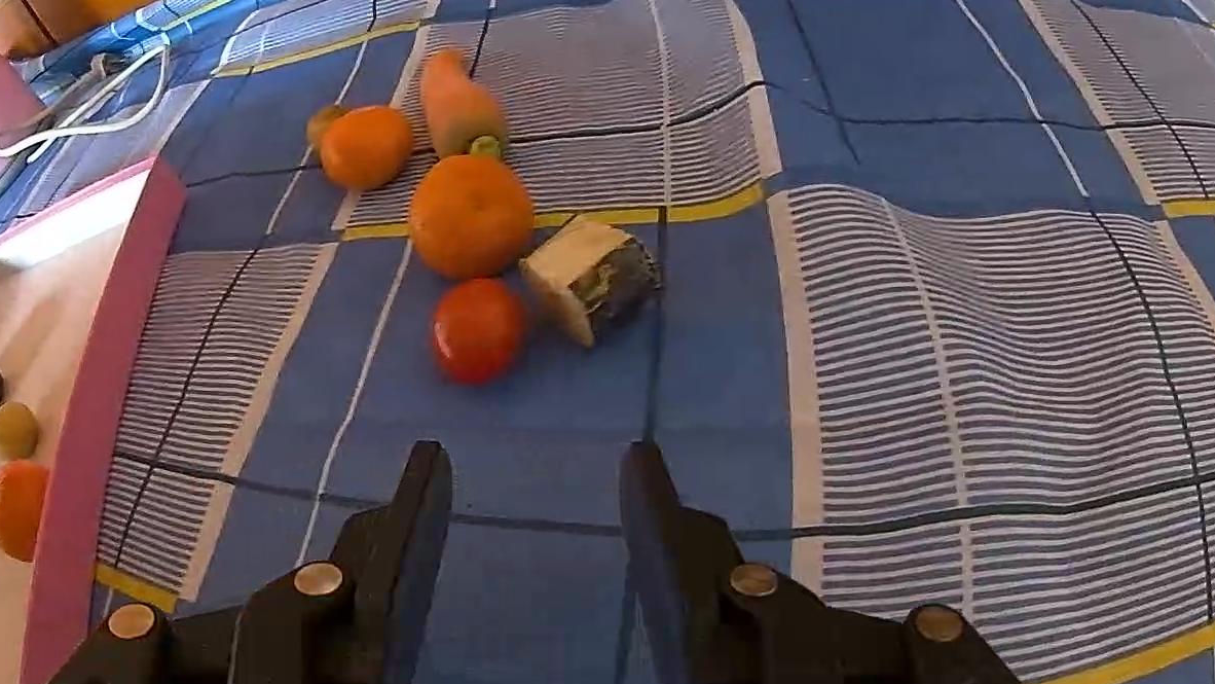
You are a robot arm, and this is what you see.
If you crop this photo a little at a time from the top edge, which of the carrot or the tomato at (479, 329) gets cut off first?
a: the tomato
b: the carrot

b

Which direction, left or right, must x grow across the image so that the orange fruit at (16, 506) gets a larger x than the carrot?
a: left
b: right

a

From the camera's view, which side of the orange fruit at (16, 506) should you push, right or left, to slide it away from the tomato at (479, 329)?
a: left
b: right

b

